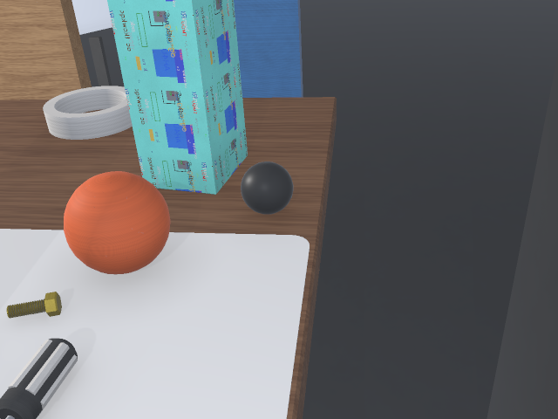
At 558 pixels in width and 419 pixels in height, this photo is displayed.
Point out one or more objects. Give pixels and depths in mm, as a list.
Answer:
- ball (267,188): 409 mm

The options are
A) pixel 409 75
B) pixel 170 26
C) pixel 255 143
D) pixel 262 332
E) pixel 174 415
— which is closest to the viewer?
pixel 174 415

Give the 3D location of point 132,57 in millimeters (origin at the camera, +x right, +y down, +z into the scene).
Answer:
(-110, -114, 424)

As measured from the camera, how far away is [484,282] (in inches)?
52.96

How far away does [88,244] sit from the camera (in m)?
0.339

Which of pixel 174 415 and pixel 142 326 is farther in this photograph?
pixel 142 326

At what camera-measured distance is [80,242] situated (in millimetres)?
341

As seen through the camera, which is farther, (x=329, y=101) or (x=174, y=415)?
(x=329, y=101)

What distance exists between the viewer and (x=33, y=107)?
2.222ft

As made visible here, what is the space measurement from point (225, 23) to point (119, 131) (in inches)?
8.07

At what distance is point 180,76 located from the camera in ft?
1.377

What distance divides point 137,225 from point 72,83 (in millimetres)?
1189

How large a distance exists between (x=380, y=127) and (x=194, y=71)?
72.29 inches

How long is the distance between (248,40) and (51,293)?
6.776 ft

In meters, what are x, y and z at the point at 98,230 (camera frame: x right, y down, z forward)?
(-0.107, 0.012, 0.336)

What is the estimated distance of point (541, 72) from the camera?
264.6 centimetres

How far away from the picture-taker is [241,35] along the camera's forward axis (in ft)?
7.439

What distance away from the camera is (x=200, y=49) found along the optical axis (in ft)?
1.339
